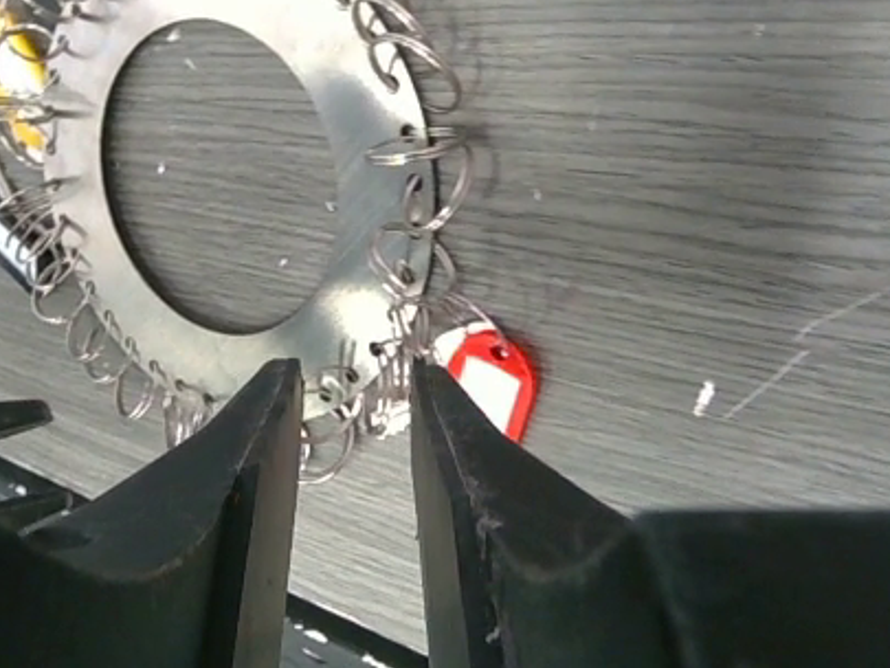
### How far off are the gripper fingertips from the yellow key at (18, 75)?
18 centimetres.

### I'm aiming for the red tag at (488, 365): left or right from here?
Right.

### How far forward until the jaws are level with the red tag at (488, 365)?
3 centimetres.

